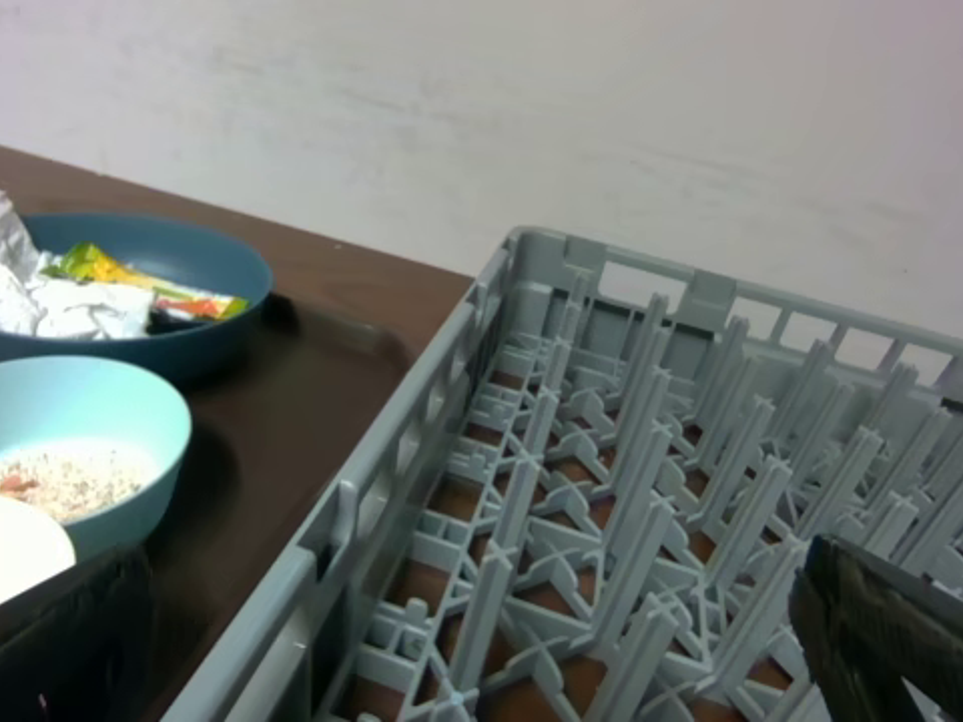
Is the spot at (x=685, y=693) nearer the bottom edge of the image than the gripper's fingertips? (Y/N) Y.
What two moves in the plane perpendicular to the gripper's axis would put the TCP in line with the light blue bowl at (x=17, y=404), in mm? The alignment correction needed for the light blue bowl at (x=17, y=404) in the tool frame is 215 mm left and 77 mm down.
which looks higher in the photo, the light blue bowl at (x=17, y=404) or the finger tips The light blue bowl at (x=17, y=404) is higher in the photo.
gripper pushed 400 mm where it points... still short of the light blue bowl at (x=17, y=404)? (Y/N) N
